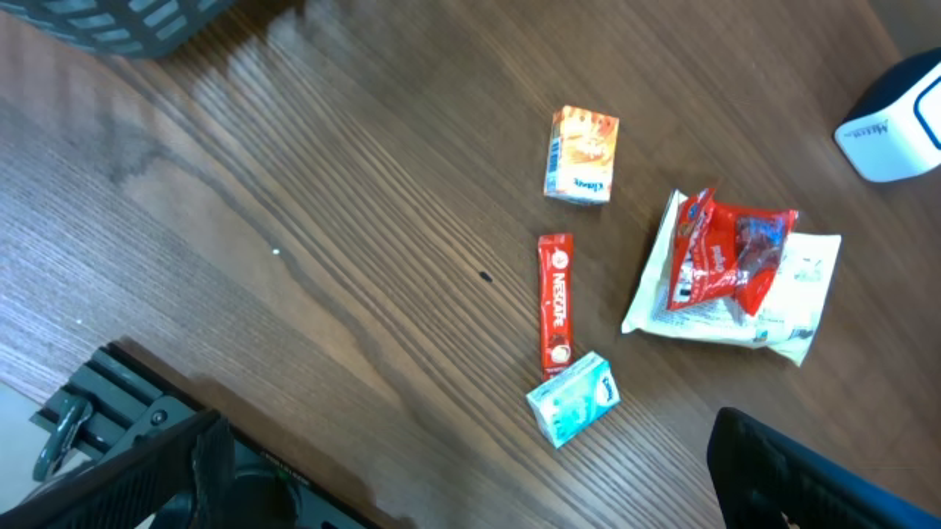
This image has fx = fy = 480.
How far is the grey plastic basket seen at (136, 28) displaced vertically from the end effector's aim, in the end effector frame? Answer: up 7.5 centimetres
Tell me whether the red stick pack seen at (556, 244) is left or right of the end effector. Answer: right
how far till the fingertips are even with the packet seen at (582, 141) Answer: around 33.2 centimetres
The grey plastic basket: how far in front of the fingers, along the direction the hand points? Answer: around 22.9 centimetres
please estimate depth for the red stick pack seen at (556, 244) Answer: around 41.3 centimetres
Would you say the grey plastic basket is left or right of the gripper? Answer: left
How big is the sideways gap from the hand to the packet seen at (582, 141), and which way? Answer: right 9.3 centimetres
